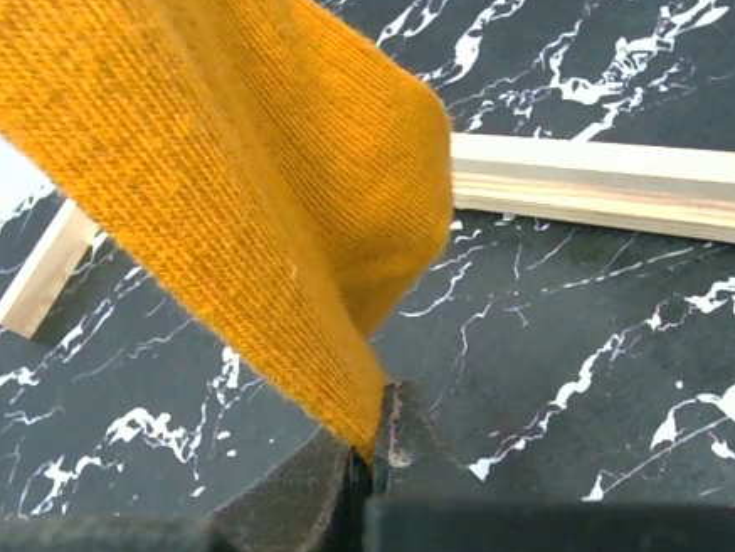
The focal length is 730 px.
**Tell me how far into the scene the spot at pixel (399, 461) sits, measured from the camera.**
Around 95 millimetres.

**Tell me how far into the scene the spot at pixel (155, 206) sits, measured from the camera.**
Around 77 millimetres.

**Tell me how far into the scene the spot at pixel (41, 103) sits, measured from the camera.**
Around 70 millimetres.

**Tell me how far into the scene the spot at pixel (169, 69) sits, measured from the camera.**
Around 73 millimetres.

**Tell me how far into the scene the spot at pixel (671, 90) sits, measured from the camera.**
Around 330 millimetres.

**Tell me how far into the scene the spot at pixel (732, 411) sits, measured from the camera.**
Around 249 millimetres.

